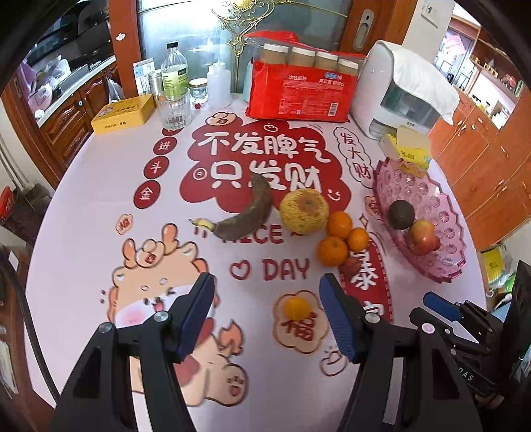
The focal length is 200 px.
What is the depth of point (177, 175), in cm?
35.1
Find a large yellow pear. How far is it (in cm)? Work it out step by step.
Location: (303, 207)
Endpoints: (281, 218), (327, 203)
Apparent span = √((327 − 281)² + (218 − 203)²) = 48 px
Actual span ≈ 7.0 cm
Depth = focal length × actual span / apparent span = 200 × 7.0 / 48 = 29.2 cm
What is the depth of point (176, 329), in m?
0.070
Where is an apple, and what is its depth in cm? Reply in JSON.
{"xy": [421, 239], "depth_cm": 28.4}
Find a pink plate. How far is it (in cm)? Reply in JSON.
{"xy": [437, 204], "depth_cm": 34.9}
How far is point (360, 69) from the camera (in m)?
0.404
